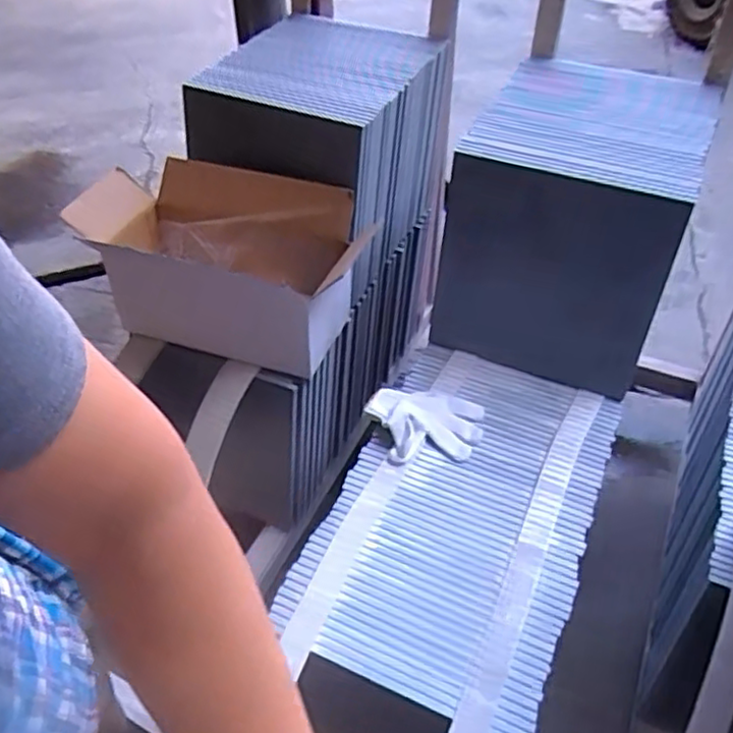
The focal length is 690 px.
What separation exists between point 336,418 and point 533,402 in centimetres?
41.2

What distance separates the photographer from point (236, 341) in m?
1.033

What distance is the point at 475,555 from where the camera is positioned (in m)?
0.843

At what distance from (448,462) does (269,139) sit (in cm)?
58.7

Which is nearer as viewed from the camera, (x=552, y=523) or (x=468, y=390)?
(x=552, y=523)

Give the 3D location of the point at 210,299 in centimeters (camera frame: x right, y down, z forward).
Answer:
(-22.1, -9.4, 98.0)

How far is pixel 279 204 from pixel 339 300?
17.6 cm

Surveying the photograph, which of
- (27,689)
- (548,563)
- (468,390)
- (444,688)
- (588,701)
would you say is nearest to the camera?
(27,689)

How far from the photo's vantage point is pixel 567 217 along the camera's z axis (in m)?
0.927

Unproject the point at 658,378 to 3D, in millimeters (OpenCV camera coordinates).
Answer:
(637, 26, 1515)

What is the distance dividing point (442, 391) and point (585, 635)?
60.2 centimetres

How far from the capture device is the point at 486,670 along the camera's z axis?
2.428 ft

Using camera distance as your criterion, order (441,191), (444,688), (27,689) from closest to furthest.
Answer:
(27,689), (444,688), (441,191)

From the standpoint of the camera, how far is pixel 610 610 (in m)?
1.291

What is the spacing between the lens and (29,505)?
0.286 meters

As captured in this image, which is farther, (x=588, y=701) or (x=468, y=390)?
(x=588, y=701)

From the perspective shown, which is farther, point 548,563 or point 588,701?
point 588,701

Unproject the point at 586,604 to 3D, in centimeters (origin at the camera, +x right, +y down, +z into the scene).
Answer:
(41.8, 45.1, 131.7)

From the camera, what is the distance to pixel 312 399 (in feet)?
3.620

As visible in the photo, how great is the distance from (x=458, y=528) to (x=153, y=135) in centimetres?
236.7

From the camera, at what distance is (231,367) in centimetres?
108.1

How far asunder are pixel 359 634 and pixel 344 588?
0.058 m

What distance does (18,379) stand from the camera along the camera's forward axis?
0.247 m
